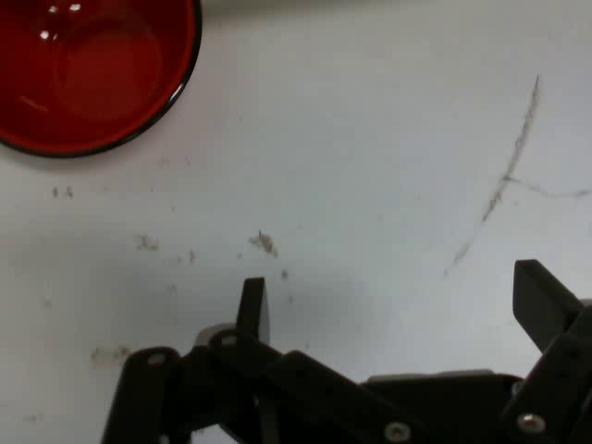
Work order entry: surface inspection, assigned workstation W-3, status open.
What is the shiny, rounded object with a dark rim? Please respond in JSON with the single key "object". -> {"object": "bowl"}
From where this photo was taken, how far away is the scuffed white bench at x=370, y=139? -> 34.8 cm
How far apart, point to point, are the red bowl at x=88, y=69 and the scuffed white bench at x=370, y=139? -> 18.3 cm
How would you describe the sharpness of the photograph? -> Slightly soft and grainy
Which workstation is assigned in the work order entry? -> Workstation W-3
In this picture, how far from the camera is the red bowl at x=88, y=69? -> 35.6 cm
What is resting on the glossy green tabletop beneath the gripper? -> The surface beneath the gripper is white and marked, not green.
